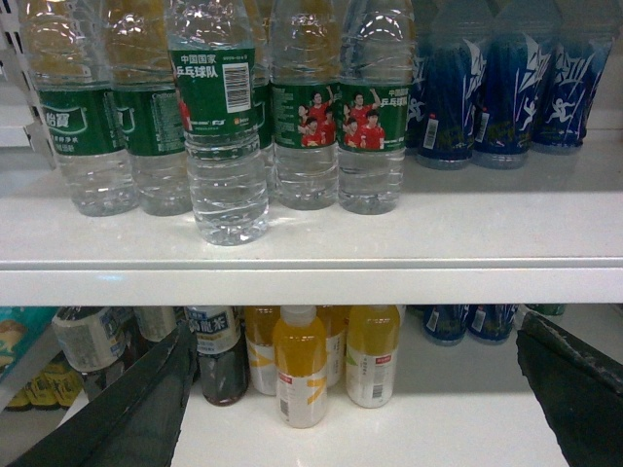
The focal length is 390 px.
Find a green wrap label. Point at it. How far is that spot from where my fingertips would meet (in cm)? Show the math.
Where the fingertips would meet: pixel (352, 330), depth ≈ 10.1 cm
Green wrap label: pixel (79, 117), depth ≈ 32.6 cm
Ahead = object depth - fingertip depth = 32.6 - 10.1 = 22.5 cm
Right of the fingertips ≈ -21.0 cm
Down from the fingertips ≈ -12.9 cm
Straight-line distance = √(ahead² + right² + down²) = √(22.5² + (-21.0)² + (-12.9)²) = 33.4 cm
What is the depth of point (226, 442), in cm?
49.0
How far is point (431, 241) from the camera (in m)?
0.329
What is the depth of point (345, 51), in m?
0.320
